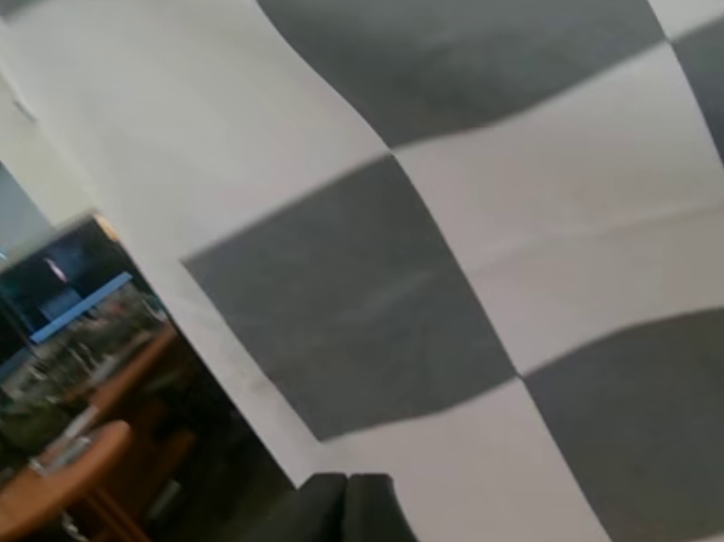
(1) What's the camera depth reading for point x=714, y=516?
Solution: 39.9 cm
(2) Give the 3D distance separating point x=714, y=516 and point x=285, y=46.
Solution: 37.4 cm
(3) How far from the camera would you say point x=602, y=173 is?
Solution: 32.5 cm
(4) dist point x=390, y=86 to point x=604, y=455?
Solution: 25.0 cm
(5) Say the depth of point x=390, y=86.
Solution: 34.1 cm
